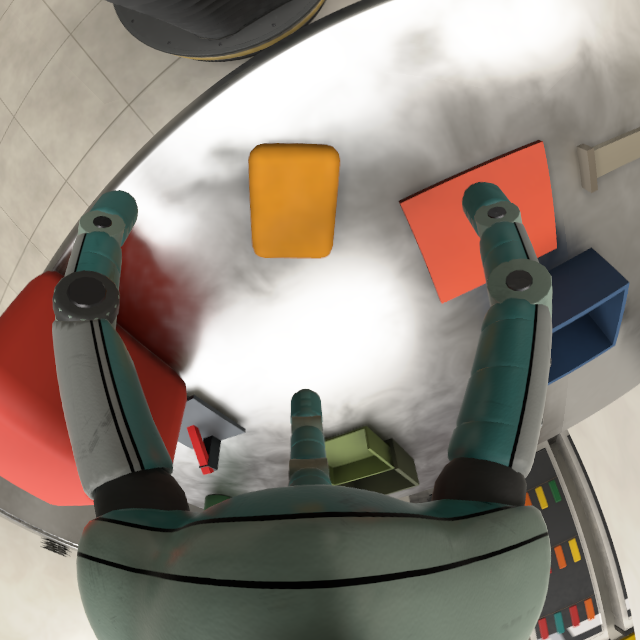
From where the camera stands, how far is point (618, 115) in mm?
132

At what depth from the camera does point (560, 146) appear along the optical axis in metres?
0.16

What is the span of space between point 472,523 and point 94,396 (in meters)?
0.07

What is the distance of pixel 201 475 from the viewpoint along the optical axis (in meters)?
0.46

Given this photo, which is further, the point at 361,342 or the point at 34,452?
the point at 361,342

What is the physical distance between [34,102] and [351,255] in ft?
4.46

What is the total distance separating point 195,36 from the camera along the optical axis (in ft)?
1.58

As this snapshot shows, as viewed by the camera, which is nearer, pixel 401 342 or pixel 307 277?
pixel 307 277

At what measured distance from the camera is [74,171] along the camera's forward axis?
0.85 metres

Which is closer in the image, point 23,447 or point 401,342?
point 23,447

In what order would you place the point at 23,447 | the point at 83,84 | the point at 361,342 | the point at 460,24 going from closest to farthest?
1. the point at 460,24
2. the point at 23,447
3. the point at 361,342
4. the point at 83,84

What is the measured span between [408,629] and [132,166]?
22.7cm

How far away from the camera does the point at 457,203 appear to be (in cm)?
18.6

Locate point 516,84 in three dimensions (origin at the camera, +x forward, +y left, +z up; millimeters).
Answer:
(134, -122, 147)

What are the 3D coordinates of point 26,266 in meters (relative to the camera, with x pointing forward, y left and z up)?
(1.061, 1.411, 0.257)

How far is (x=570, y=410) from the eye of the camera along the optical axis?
0.42 metres

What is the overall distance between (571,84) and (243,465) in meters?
0.56

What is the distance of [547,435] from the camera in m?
0.48

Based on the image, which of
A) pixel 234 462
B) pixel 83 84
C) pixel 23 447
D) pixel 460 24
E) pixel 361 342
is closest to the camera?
pixel 460 24

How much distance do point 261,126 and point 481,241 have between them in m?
0.14

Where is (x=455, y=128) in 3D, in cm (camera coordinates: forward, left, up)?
(15.7, -8.2, 11.6)

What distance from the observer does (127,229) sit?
3.74 inches

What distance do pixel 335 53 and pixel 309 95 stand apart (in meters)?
0.03
